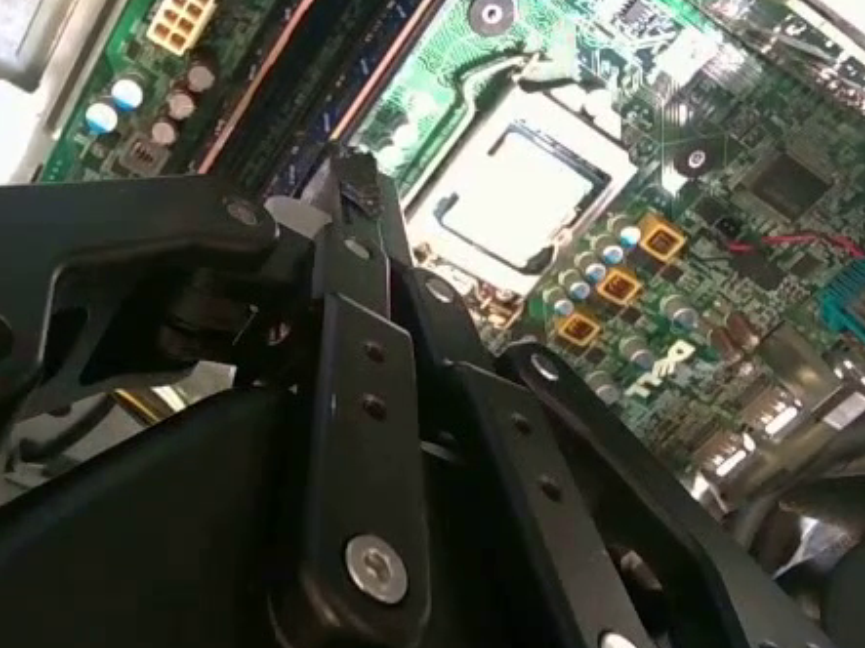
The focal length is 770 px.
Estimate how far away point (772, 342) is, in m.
0.25
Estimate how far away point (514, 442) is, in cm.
8.8
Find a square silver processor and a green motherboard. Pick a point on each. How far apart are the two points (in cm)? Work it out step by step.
Square silver processor: at (530, 178), depth: about 21.7 cm
Green motherboard: at (696, 299), depth: about 24.3 cm
Offset across the image: about 7.0 cm
Depth offset = 24.3 - 21.7 = 2.6 cm
Straight-line distance = sqrt(offset across the image^2 + depth offset^2) = sqrt(7.0^2 + 2.6^2) = 7.5 cm
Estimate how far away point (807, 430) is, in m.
0.24
